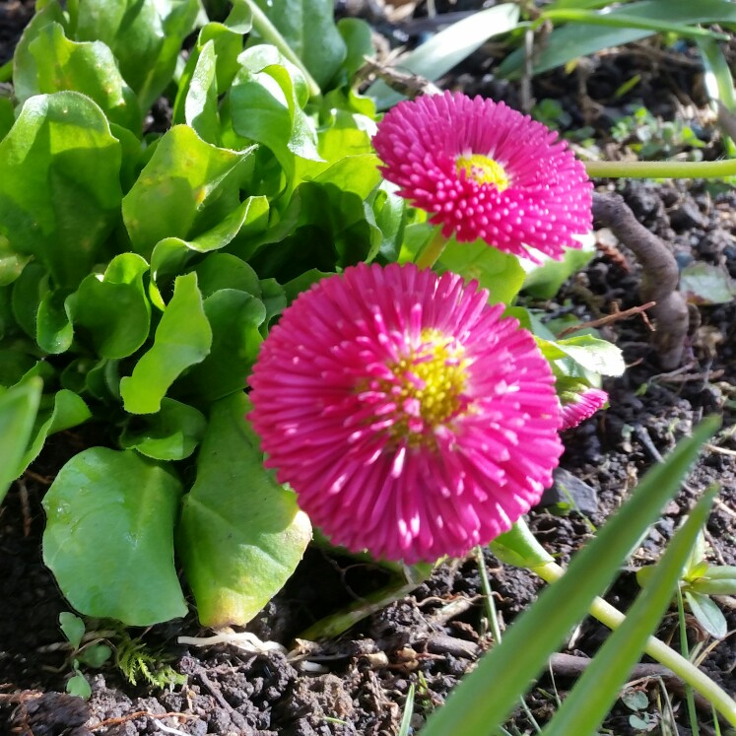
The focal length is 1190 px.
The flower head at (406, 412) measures 1.6 inches across.
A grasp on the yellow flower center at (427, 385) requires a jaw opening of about 0.6 inches.
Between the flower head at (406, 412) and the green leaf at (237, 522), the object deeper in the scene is the green leaf.
